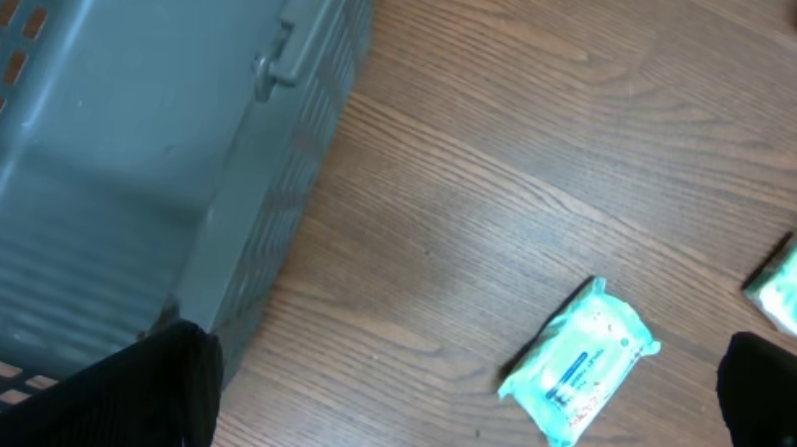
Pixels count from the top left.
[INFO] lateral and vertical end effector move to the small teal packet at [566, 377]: right 3.1 inches / down 10.3 inches
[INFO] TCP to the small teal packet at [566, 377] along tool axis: 9.1 inches
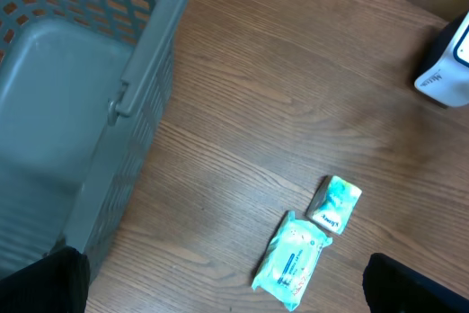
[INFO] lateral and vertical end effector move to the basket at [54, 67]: left 9.8 inches / up 0.5 inches
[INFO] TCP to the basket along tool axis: 14.6 inches
